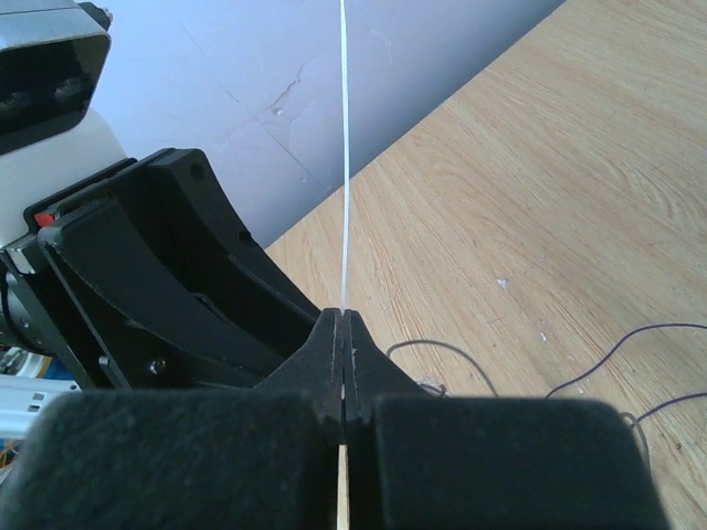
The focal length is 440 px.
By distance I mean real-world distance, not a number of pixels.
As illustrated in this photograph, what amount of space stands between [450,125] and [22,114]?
505mm

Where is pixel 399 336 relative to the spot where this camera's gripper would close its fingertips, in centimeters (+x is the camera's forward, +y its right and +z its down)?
(30.6, 5.1, 5.4)

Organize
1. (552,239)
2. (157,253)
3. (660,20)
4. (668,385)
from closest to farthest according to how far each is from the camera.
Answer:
(157,253) < (668,385) < (552,239) < (660,20)

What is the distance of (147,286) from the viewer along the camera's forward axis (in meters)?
0.134

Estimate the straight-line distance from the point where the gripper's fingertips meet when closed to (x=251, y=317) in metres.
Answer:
0.046

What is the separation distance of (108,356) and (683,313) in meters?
0.369

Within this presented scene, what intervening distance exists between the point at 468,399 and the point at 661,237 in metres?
0.399

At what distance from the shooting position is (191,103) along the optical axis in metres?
0.552

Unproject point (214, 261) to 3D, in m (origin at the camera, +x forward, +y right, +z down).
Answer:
(0.168, -0.055, -0.003)

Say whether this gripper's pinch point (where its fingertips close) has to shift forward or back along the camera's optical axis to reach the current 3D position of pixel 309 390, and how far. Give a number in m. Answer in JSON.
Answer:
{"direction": "back", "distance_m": 0.069}

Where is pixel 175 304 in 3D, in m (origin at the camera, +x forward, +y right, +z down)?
(0.138, -0.058, 0.012)

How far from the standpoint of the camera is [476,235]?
18.01 inches

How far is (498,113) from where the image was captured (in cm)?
52.2

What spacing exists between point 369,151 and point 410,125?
0.075m

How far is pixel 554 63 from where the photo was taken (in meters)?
0.507

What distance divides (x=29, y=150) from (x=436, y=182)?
44.5 centimetres

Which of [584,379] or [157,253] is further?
[584,379]

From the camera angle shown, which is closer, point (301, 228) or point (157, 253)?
point (157, 253)

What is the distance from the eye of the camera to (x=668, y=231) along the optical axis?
35.0 centimetres

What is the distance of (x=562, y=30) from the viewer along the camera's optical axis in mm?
524

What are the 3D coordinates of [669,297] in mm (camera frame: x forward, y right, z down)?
(328, 240, 23)

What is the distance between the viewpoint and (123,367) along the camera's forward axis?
138 mm

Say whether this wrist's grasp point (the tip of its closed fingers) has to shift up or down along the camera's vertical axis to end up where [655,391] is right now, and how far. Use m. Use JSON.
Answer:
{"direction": "down", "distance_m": 0.070}

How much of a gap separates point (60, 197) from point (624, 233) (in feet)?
1.311

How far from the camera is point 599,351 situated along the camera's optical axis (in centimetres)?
33.9

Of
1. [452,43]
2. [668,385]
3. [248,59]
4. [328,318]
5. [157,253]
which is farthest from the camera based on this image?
[452,43]

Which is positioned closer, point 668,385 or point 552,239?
point 668,385
